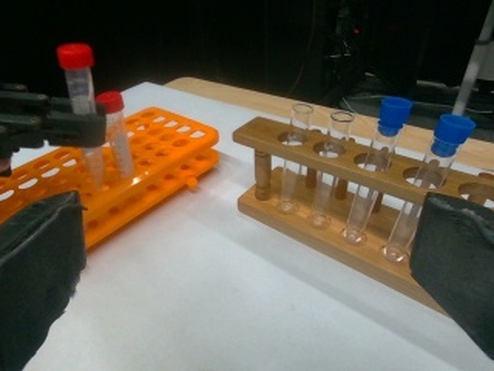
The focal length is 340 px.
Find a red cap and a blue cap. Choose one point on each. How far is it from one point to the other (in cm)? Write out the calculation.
Red cap: pixel (74, 53), depth ≈ 21.1 cm
Blue cap: pixel (395, 105), depth ≈ 19.2 cm
Difference across the image ≈ 19.6 cm
Depth difference = 21.1 - 19.2 = 1.9 cm
Distance = √(difference across the image² + depth difference²) = √(19.6² + 1.9²) = 19.7 cm
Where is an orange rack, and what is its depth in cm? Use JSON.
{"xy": [173, 142], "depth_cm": 34.5}
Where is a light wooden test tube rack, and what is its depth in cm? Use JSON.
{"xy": [260, 135], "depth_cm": 26.2}
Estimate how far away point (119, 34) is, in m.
1.293
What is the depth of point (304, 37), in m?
1.448
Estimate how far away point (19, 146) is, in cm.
21.8
